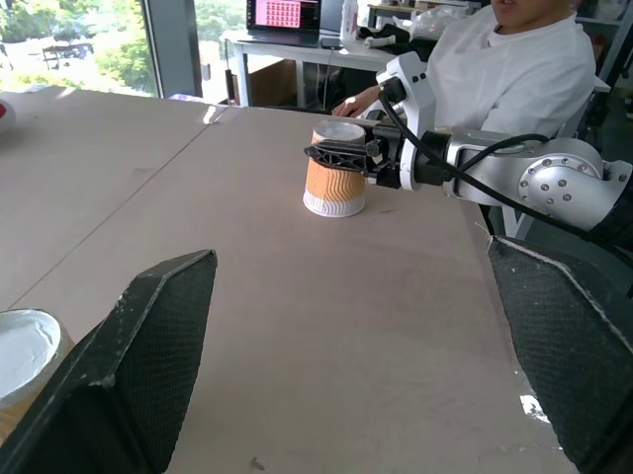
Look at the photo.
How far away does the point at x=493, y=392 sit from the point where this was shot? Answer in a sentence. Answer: The point at x=493, y=392 appears at a camera distance of 25.7 cm.
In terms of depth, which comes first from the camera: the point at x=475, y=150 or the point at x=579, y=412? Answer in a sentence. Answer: Weighing the point at x=475, y=150 against the point at x=579, y=412 for camera distance, the nearer is the point at x=579, y=412.
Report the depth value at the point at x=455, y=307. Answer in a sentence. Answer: The camera sees the point at x=455, y=307 at a depth of 32.0 cm.
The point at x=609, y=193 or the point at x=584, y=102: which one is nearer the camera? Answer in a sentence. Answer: Between the point at x=609, y=193 and the point at x=584, y=102, the lens is nearest to the point at x=609, y=193.
